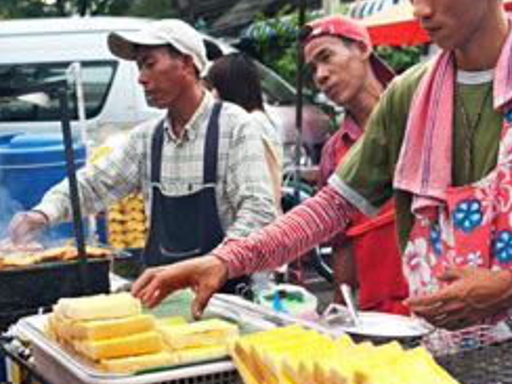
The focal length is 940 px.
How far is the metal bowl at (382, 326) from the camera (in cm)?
192.4
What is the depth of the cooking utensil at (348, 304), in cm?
198.8
